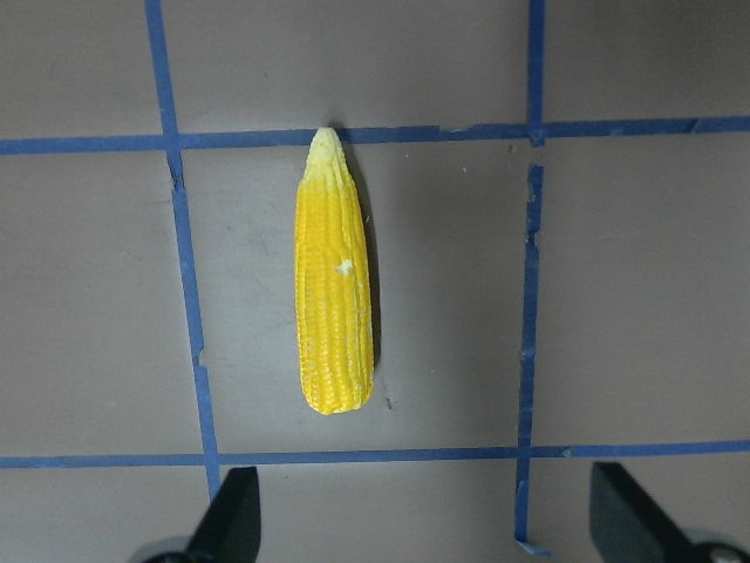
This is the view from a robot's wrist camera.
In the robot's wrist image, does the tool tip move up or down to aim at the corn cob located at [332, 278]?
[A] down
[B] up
[B]
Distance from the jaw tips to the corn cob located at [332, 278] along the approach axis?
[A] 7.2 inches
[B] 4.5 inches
[A]
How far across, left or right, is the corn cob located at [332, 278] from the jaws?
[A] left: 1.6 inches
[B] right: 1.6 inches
[A]
